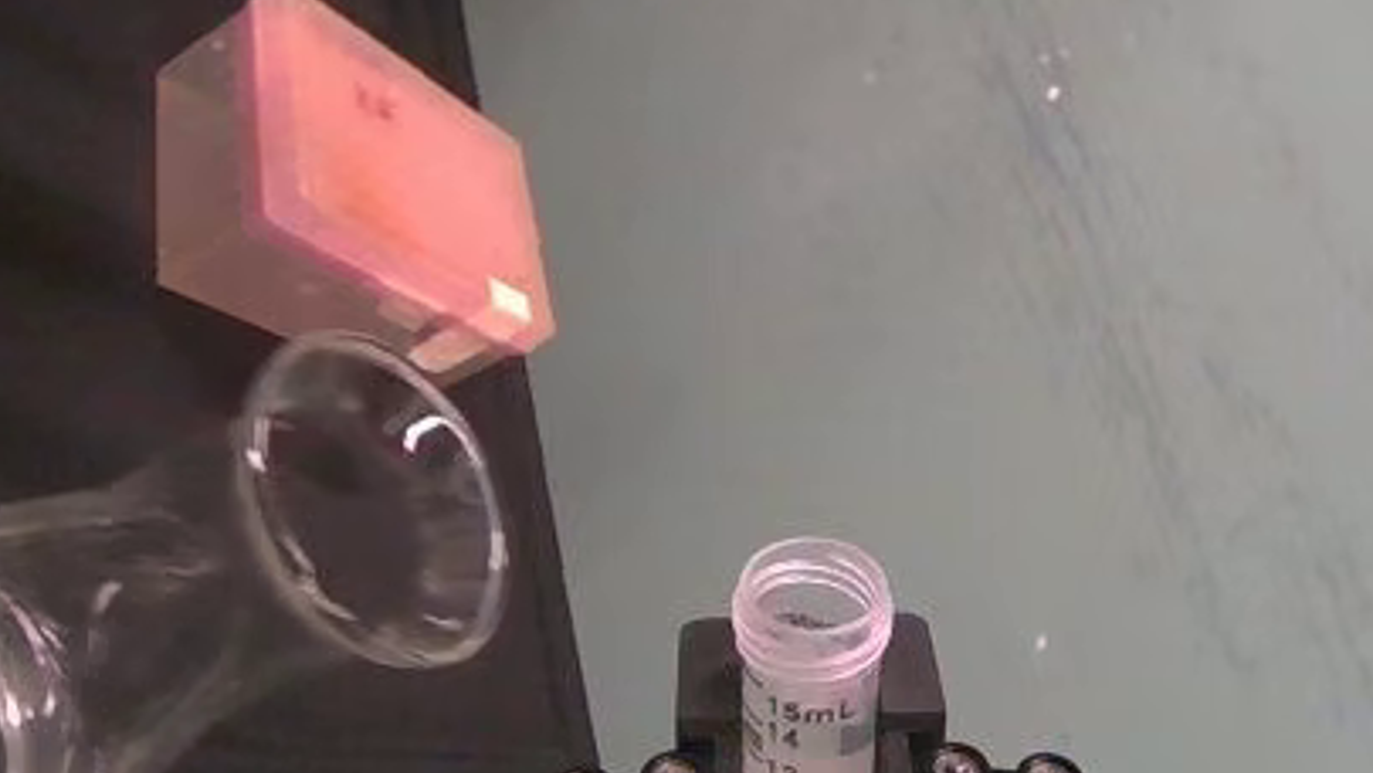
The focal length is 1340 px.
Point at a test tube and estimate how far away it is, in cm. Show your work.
Pixel: (811, 598)
Edges: (744, 734), (872, 734)
Apparent size = 872 - 744 = 128 px
Physical size ≈ 1.4 cm
Distance from the camera = focal length * physical size / apparent size = 1340 * 1.4 / 128 = 14.7 cm
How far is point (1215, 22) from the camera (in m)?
0.817
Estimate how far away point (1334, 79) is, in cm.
76.8
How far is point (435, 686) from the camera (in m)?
0.396
